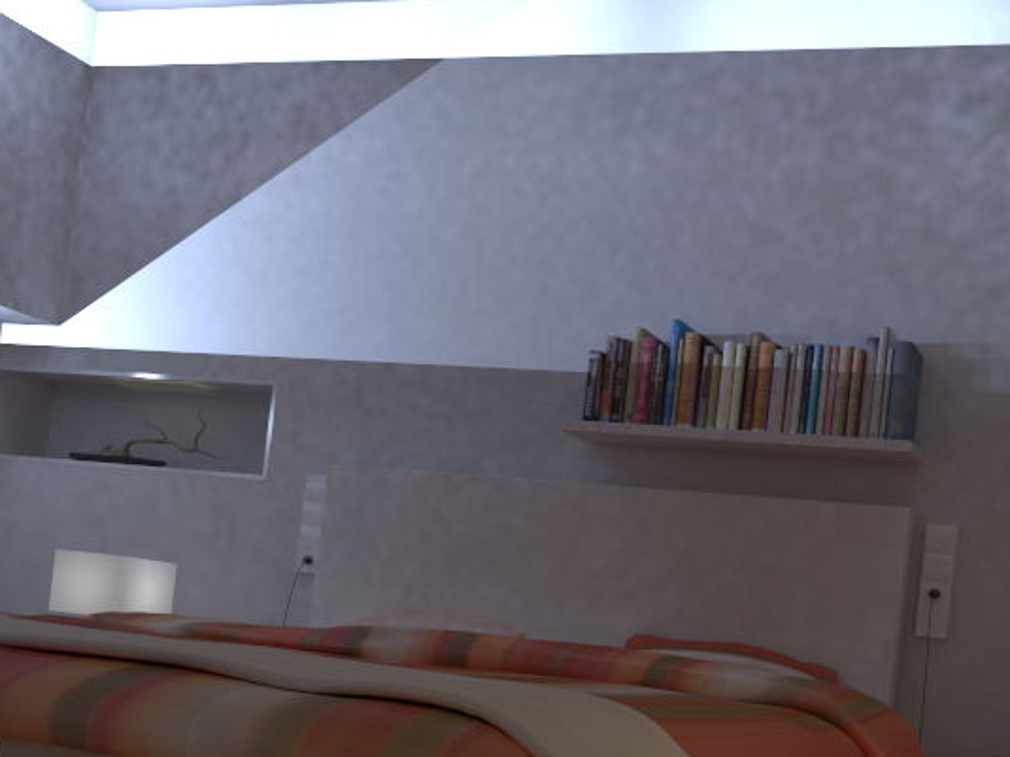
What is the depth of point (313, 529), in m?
4.88
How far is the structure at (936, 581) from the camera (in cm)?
424.4
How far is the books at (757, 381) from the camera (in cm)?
432.6
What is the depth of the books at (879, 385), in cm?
422.1
